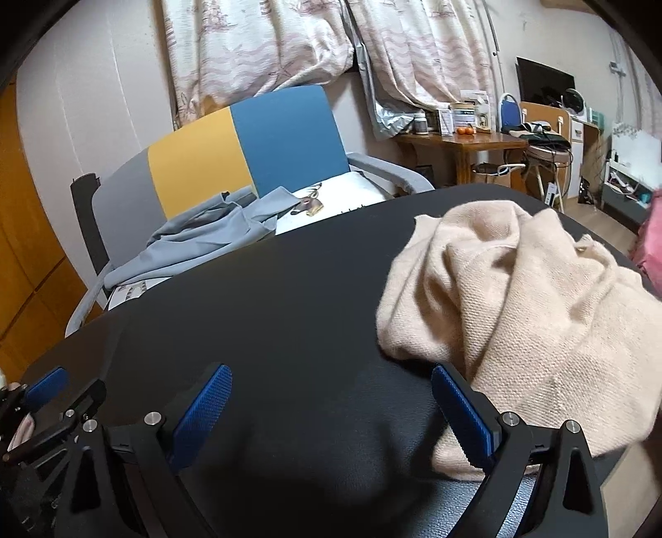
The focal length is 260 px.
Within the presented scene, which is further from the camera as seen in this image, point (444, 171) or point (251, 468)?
point (444, 171)

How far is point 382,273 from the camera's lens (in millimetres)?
305

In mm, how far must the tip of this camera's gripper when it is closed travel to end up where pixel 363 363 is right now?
95

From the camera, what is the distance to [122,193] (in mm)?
710

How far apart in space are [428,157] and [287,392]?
1345 millimetres

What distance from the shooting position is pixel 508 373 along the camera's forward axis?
4.34 inches

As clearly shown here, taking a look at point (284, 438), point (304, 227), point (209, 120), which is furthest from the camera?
point (209, 120)

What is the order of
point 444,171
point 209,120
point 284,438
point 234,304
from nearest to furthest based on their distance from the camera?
point 284,438 → point 234,304 → point 209,120 → point 444,171

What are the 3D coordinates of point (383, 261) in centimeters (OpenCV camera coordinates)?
(6.7, -3.5, 32.2)

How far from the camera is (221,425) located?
19.2cm

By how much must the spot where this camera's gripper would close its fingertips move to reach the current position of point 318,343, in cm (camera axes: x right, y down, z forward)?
(-1.4, 1.7, 11.5)

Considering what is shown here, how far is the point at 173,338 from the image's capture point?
301mm

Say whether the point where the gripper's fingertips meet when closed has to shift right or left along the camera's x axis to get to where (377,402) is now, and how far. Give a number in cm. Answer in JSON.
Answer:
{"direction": "right", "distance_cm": 3.6}

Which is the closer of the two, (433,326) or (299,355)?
(433,326)

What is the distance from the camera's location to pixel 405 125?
0.979m

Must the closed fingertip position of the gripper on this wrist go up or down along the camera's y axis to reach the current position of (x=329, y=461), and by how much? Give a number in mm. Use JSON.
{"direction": "down", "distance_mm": 89}

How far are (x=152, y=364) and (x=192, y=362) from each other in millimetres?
80

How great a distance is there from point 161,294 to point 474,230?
50.5 centimetres

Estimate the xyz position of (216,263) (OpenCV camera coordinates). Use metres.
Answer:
(-0.211, -0.047, 0.433)

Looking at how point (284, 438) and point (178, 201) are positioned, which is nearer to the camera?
point (284, 438)

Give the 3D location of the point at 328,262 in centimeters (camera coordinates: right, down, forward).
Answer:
(-0.4, -3.6, 34.8)

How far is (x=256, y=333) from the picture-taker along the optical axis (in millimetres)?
275

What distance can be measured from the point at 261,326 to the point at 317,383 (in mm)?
105

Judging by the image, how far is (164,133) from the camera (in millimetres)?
809

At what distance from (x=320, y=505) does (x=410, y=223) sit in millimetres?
388

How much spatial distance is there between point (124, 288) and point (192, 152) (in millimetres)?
543

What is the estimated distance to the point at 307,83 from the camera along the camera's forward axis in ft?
2.623
